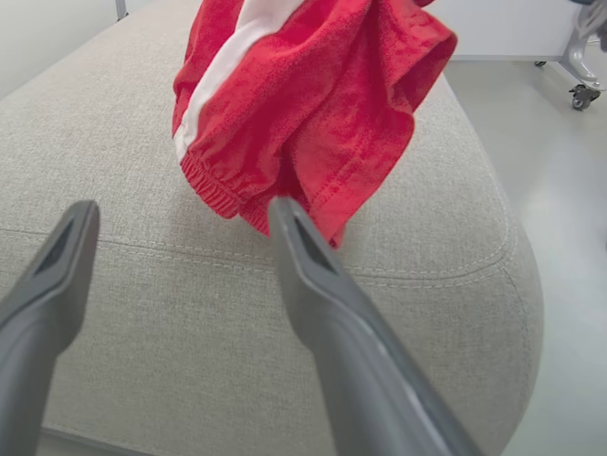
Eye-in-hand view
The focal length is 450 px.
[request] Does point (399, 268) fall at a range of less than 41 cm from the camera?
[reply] Yes
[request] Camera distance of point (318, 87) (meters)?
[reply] About 0.186 m
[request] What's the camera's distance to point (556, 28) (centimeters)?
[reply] About 132.8 cm
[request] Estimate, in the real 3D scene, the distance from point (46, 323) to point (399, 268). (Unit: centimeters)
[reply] About 24.6 cm
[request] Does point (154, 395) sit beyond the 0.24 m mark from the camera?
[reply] Yes
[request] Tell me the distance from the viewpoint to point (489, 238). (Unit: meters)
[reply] About 0.320 m
